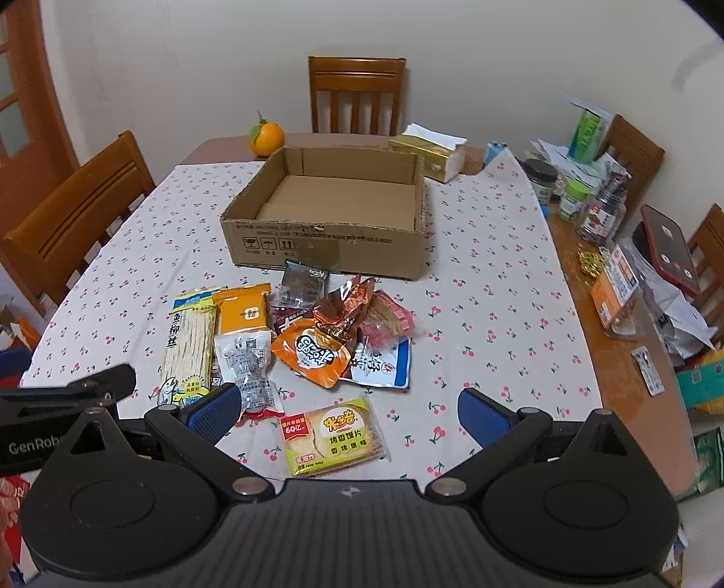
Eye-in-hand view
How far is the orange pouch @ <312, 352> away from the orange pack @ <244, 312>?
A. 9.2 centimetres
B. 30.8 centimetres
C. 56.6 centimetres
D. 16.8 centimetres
A
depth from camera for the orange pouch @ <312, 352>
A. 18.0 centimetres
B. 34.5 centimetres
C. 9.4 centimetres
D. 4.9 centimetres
B
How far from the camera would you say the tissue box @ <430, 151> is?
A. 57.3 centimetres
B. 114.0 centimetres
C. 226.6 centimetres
A
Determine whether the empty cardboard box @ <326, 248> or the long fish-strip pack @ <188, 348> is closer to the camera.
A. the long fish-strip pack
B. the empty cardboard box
A
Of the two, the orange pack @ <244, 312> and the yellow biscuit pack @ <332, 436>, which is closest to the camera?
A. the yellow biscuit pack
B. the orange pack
A
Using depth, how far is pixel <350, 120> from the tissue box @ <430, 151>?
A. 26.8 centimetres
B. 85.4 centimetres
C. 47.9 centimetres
B
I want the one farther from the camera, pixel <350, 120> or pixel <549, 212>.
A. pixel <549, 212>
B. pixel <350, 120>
B
